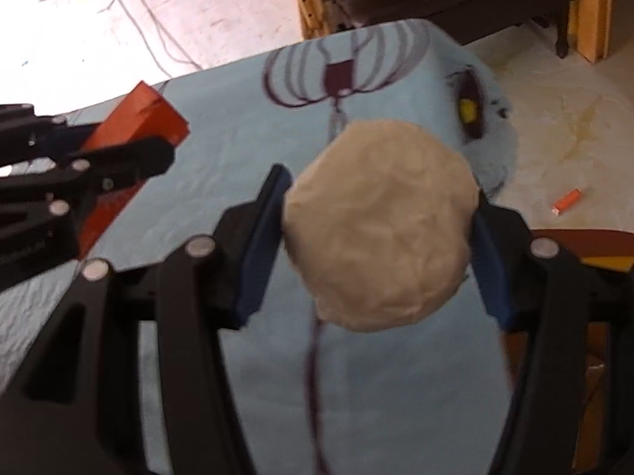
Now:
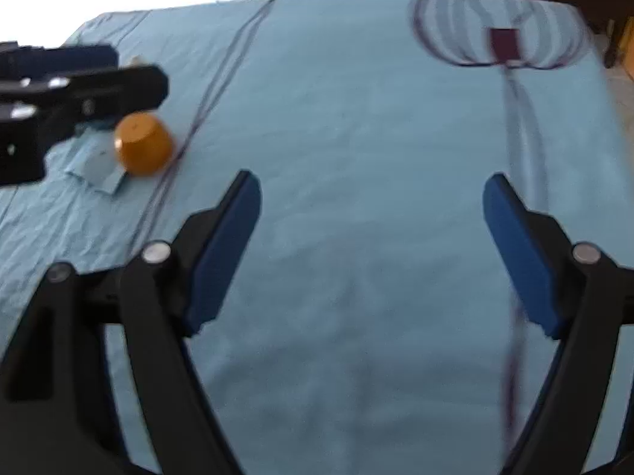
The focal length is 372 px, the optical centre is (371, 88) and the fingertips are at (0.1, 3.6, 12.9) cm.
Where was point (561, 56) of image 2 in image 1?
[392, 74]
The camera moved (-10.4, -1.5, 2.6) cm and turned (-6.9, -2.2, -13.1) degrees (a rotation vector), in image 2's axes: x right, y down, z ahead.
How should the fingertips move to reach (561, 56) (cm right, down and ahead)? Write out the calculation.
Same point in image 1: (392, 74)
Lens distortion: too large to triangulate
Depth ~ 24.0 cm
Right of the camera ~ 13.5 cm
Down from the camera ~ -2.3 cm
From the fingertips = (right, down, depth) - fingertips = (13.5, -2.3, 24.0) - (0.1, 3.6, 12.9) = (13.4, -5.9, 11.1) cm
Would the fingertips close on that exact spot? no
